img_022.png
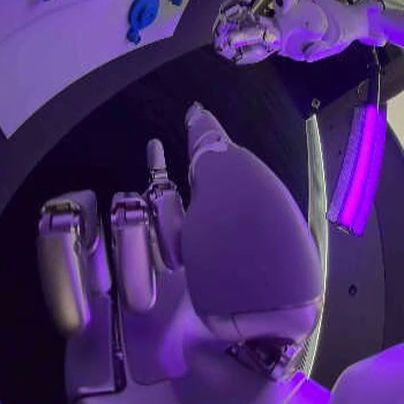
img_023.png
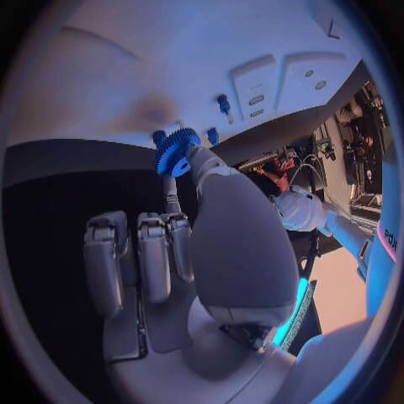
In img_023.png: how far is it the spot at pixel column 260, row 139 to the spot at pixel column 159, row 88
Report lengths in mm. 338 mm
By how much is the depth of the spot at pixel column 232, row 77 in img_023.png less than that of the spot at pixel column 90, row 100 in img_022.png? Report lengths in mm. 149 mm
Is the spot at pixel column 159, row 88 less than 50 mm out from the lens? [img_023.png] No
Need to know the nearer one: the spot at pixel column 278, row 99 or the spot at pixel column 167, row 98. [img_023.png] The spot at pixel column 167, row 98
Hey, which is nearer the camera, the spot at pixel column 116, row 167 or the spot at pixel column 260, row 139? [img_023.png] The spot at pixel column 116, row 167
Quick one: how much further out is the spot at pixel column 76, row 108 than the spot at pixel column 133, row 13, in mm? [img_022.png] 70 mm
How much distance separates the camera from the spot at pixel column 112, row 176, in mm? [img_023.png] 230 mm
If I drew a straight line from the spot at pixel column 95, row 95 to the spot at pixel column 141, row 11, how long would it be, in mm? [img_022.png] 168 mm
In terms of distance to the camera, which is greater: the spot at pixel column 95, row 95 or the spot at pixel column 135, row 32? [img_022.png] The spot at pixel column 95, row 95
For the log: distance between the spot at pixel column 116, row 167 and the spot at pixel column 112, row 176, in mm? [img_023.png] 23 mm
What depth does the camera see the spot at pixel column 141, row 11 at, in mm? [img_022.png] 151 mm
